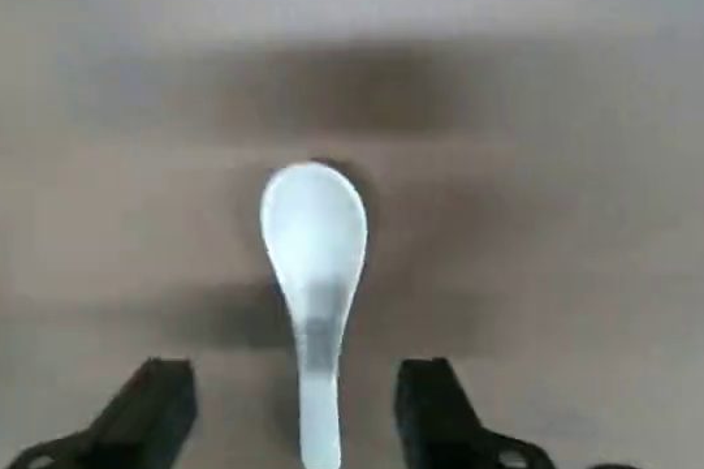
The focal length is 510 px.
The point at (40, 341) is 0.00 m above the tabletop.
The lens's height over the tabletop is 0.17 m.
